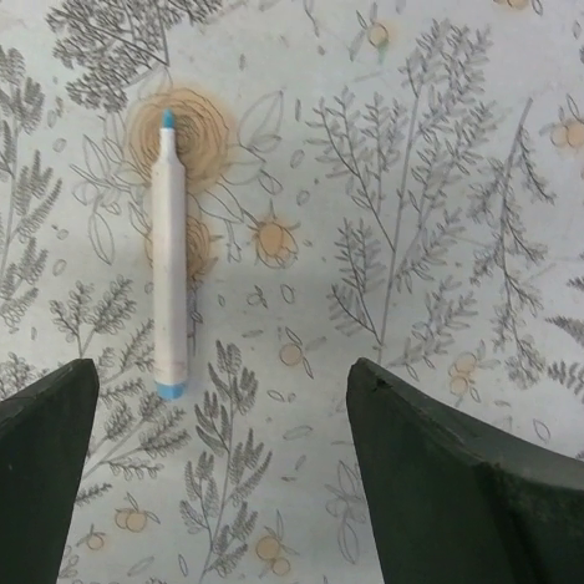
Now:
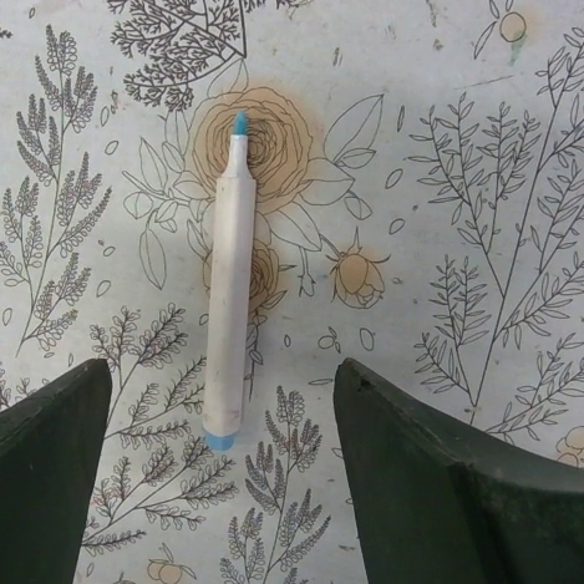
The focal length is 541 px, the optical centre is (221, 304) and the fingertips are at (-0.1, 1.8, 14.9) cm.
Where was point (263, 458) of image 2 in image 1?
[209, 406]
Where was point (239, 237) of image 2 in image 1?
[174, 214]
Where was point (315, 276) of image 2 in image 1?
[240, 244]
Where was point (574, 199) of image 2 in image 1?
[439, 168]
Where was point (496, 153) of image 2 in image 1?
[375, 134]
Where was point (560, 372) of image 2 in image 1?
[445, 309]
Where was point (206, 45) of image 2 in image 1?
[134, 56]
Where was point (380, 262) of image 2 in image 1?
[292, 228]
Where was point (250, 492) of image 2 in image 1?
[201, 437]
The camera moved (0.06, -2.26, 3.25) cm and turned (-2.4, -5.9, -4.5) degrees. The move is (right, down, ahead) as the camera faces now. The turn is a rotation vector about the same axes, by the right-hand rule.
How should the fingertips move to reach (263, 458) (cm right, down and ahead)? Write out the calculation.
Match in image 1: (209, 406)
Lens distortion: small
Corrected for the turn = (209, 406) rotated by (2.4, 5.9, 4.5) degrees = (258, 384)
Disparity in y = 384 - 458 = -74 px
Pixels from centre = 384 - 304 = 80 px
Depth = (focal length * move down - pixels from centre * move ahead) / disparity = (541 * (-2.26) - 80 * 3.25) / (-74) = (-1222.66 - 260) / (-74) = -1482.66 / (-74) = 20.0 cm
Right of the camera = (x - centre x) * depth / focal length = (263 - 221) * 20.0 / 541 = 1.6 cm
Down from the camera = (y - centre y) * depth / focal length = (458 - 304) * 20.0 / 541 = 5.7 cm
From the fingertips = (right, down, depth) - fingertips = (1.6, 5.7, 20.0) - (-0.1, 1.8, 14.9) = (1.7, 3.9, 5.1) cm
Between the fingers? no
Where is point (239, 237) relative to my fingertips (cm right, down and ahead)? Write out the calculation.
Match in image 1: (174, 214)
Lens distortion: small
Corrected for the turn = (174, 214) rotated by (2.4, 5.9, 4.5) degrees = (238, 190)
Disparity in y = 190 - 237 = -47 px
Pixels from centre = 190 - 304 = -114 px
Depth = (focal length * move down - pixels from centre * move ahead) / disparity = (541 * (-2.26) - (-114) * 3.25) / (-47) = (-1222.66 - (-370.5)) / (-47) = -852.16 / (-47) = 18.1 cm
Right of the camera = (x - centre x) * depth / focal length = (239 - 221) * 18.1 / 541 = 0.6 cm
Down from the camera = (y - centre y) * depth / focal length = (237 - 304) * 18.1 / 541 = -2.2 cm
From the fingertips = (right, down, depth) - fingertips = (0.6, -2.2, 18.1) - (-0.1, 1.8, 14.9) = (0.7, -4.0, 3.2) cm
Between the fingers? no
